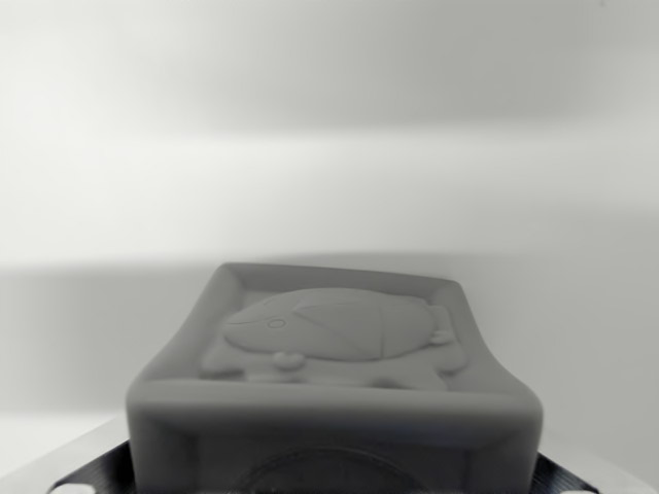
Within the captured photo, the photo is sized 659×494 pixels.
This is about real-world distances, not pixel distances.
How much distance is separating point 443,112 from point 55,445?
0.123 m

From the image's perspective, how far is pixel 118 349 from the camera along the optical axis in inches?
4.86

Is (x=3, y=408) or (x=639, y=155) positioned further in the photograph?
(x=3, y=408)

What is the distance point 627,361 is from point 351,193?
7.5 centimetres

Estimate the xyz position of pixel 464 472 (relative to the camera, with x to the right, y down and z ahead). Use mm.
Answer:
(18, 32, 76)

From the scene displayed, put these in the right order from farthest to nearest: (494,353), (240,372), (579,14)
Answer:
(494,353)
(579,14)
(240,372)

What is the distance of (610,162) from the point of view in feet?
0.356

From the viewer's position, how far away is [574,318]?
0.119 m

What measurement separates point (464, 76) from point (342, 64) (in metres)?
0.025

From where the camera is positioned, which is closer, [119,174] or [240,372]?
[240,372]

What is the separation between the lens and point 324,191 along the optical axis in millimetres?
112

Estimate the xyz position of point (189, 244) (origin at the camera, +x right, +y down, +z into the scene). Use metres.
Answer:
(-0.033, -0.001, 0.116)

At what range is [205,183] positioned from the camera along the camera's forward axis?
112mm

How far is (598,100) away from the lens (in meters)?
0.105

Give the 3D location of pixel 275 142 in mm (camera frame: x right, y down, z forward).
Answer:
(-13, -22, 109)

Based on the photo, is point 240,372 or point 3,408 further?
point 3,408

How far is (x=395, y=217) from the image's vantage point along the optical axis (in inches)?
4.45

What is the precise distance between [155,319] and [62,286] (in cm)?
2.2

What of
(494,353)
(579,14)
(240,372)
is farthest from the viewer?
(494,353)

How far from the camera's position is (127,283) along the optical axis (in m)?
0.119

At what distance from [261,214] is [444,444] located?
62 mm

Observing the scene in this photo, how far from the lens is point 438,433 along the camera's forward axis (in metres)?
0.072

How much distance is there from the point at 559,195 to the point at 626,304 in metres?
0.030
